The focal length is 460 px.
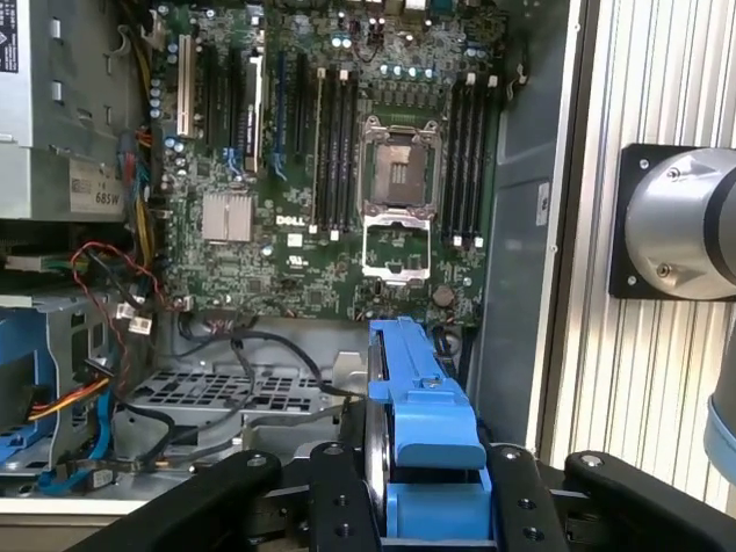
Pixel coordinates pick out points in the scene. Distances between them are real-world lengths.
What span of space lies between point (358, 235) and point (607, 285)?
0.277 metres

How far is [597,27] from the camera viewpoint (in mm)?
290

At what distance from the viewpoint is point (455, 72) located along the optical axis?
1.417 ft

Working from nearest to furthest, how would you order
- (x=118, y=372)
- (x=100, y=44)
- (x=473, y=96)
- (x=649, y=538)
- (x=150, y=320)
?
1. (x=649, y=538)
2. (x=100, y=44)
3. (x=118, y=372)
4. (x=150, y=320)
5. (x=473, y=96)

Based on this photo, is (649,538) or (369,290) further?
(369,290)

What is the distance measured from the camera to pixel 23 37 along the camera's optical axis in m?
0.272

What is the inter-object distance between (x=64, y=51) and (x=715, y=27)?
590 millimetres

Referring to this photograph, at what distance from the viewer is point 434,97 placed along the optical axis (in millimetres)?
430

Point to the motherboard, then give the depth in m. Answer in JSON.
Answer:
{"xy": [334, 172], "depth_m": 0.434}

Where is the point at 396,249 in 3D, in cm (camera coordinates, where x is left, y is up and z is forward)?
(-2.8, 2.5, 44.7)

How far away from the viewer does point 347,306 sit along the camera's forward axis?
45.1 cm

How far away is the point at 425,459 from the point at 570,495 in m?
0.038

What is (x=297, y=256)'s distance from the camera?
44.2 cm

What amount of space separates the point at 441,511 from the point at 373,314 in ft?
1.155

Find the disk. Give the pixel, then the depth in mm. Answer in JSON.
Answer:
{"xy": [415, 404], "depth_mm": 112}

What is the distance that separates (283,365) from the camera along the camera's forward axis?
46.5 cm

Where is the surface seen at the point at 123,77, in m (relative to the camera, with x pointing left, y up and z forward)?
(0.204, 0.167, 0.382)

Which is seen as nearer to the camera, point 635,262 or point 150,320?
point 150,320

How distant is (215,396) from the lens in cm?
40.1
